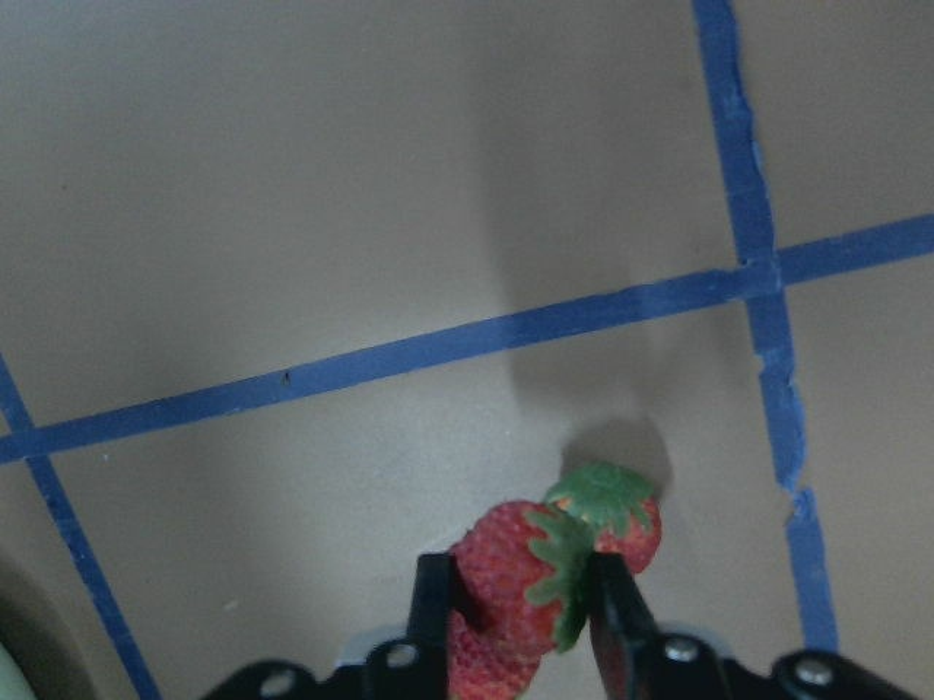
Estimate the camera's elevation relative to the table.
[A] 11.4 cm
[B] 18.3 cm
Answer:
B
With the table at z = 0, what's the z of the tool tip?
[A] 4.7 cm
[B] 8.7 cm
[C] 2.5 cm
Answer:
A
